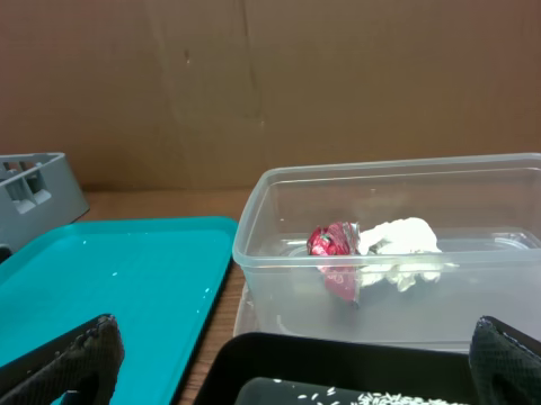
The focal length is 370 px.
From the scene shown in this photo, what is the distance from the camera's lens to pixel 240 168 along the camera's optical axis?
64.5 cm

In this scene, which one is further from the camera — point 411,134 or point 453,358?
point 411,134

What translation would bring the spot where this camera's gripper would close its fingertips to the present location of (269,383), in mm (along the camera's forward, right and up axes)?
(190, -6, -106)

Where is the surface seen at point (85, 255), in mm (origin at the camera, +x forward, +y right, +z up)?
(506, -248, -72)

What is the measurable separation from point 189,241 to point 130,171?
269 millimetres

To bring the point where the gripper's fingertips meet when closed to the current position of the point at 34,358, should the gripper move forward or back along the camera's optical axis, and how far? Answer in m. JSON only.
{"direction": "back", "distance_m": 0.023}

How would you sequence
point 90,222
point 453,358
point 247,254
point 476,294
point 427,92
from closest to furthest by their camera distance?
point 453,358, point 476,294, point 247,254, point 427,92, point 90,222

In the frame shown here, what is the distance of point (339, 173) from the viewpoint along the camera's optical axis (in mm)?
416

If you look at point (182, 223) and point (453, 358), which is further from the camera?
point (182, 223)

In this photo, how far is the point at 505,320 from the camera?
26.5 cm

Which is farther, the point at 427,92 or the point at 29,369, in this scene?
the point at 427,92

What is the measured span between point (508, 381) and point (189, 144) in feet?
2.018

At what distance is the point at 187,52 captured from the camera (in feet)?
1.873

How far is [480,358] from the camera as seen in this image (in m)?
0.087

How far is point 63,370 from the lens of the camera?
7.5 cm

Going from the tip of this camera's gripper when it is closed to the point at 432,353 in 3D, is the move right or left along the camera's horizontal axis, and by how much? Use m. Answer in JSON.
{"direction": "right", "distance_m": 0.104}

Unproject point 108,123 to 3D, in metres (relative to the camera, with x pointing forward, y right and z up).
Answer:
(0.660, -0.283, 0.140)

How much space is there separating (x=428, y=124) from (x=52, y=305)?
552 millimetres

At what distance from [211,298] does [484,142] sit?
1.514 ft

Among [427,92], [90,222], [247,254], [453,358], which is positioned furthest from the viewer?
[90,222]

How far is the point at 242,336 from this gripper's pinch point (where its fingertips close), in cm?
19.6

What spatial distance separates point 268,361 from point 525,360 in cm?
23.7

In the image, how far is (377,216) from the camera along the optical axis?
0.437 m

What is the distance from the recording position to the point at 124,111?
0.642 m

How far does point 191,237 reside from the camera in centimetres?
51.1

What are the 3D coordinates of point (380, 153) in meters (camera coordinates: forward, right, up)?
(0.582, 0.178, 0.079)

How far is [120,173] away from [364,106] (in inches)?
18.24
